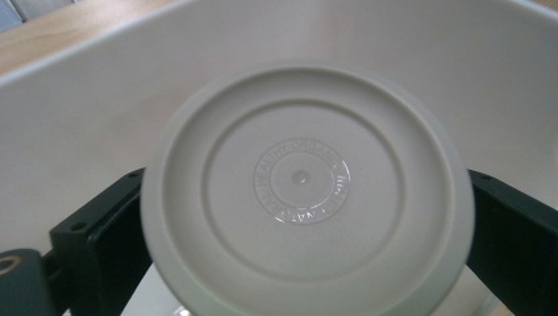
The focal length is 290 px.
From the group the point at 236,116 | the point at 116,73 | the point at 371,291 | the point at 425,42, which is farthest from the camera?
the point at 425,42

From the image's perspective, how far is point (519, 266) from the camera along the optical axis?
6.6 cm

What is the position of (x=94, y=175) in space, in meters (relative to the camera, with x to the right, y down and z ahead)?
(-0.085, 0.008, 0.131)

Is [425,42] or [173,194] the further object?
[425,42]

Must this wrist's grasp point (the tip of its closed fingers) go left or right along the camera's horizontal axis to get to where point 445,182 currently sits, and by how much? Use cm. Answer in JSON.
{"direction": "right", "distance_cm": 2.6}

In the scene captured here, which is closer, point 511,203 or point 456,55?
point 511,203

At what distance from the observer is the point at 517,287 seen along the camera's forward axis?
67 millimetres

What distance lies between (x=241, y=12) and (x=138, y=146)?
79mm

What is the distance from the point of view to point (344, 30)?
0.524 ft

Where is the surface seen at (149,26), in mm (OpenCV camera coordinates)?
(-49, -50, 108)

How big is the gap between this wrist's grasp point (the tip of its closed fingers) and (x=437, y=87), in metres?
0.085

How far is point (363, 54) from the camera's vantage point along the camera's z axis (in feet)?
0.538

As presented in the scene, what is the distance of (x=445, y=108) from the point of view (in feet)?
0.469

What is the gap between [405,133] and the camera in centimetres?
6.8

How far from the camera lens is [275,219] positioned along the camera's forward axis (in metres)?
0.072

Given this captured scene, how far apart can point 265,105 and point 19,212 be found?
0.116 meters

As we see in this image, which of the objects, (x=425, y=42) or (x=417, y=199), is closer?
(x=417, y=199)

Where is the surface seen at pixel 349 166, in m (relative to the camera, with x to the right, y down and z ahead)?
(0.020, 0.002, 0.078)

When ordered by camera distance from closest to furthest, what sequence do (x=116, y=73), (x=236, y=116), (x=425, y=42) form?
(x=236, y=116) < (x=116, y=73) < (x=425, y=42)

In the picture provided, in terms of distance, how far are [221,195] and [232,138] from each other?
0.018m

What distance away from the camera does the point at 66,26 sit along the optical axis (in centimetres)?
26.9

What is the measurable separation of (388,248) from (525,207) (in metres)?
0.033

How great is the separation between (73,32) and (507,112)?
0.337m

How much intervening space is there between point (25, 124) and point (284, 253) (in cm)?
10.4

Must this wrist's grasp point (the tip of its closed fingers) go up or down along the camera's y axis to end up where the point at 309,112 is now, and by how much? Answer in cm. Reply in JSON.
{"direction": "up", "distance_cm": 2.0}

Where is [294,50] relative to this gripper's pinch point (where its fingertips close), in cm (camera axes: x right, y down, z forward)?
(-0.1, -6.8, 5.0)

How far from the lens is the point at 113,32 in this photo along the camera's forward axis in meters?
0.103
